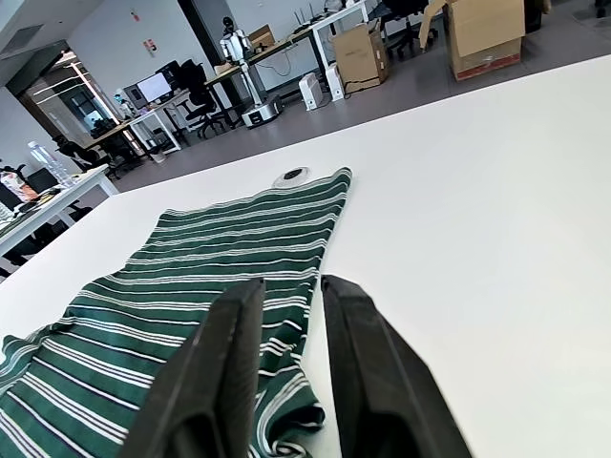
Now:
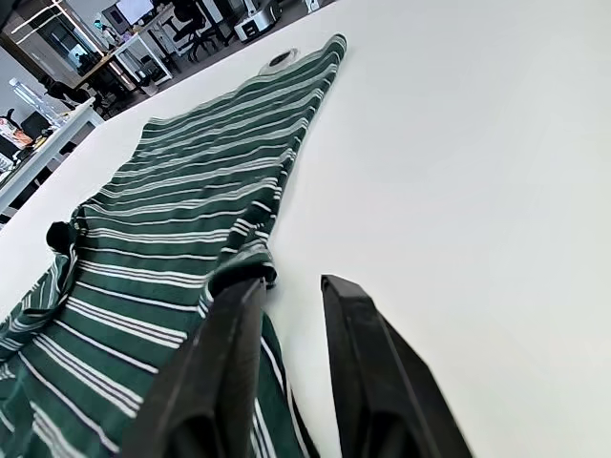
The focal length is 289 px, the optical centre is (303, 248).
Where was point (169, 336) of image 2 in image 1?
hidden
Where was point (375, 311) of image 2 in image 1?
on the gripper
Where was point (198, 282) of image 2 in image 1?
hidden
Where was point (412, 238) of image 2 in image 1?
hidden
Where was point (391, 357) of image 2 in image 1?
on the gripper
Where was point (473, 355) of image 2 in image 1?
out of view
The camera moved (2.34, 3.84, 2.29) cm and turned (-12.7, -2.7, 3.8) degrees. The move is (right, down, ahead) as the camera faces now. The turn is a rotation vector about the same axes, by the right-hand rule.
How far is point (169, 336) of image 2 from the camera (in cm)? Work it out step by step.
Same point in image 1: hidden, so can't triangulate
Depth ≈ 19.5 cm
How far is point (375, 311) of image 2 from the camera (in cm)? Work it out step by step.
Same point in image 1: it moves with the camera, so can't triangulate
Depth ≈ 7.3 cm
